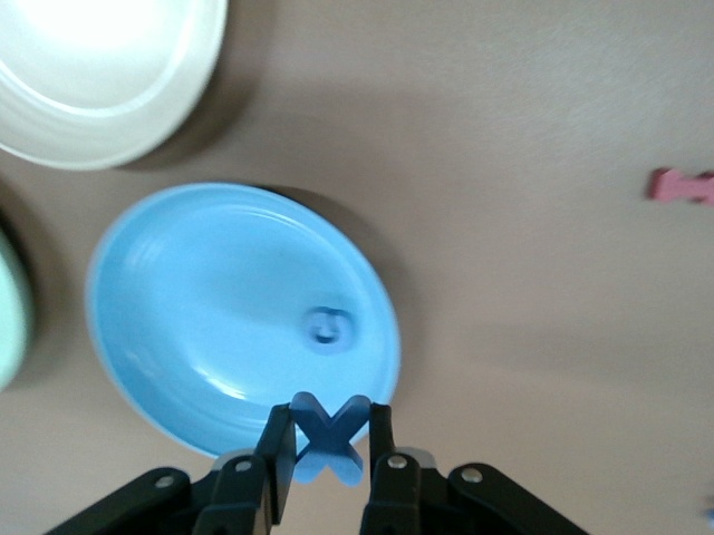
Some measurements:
(1) How much larger is the depth of the blue plate at pixel (200, 290) than that of the dark red letter at pixel (682, 185)?
Solution: 5.6 cm.
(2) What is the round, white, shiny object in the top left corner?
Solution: It looks like a white plate or shallow dish.
(3) In this picture, how far from the camera is the small blue letter at pixel (326, 328)?
Solution: 27.6 cm.
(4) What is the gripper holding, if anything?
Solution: A blue X-shaped piece
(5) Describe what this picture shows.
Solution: A black gripper holds a small blue X-shaped piece beside a blue plate on a beige surface, with a white dish, part of a pale green dish and a small reddish-pink piece also in view.
(6) The spot at (209, 49) nearer to the lens than the spot at (367, 356)?
Solution: Yes.
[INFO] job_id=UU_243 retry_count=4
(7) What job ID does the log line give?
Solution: UU_243
(8) How far does the camera sit from the spot at pixel (100, 67)?
Solution: 23.9 cm.
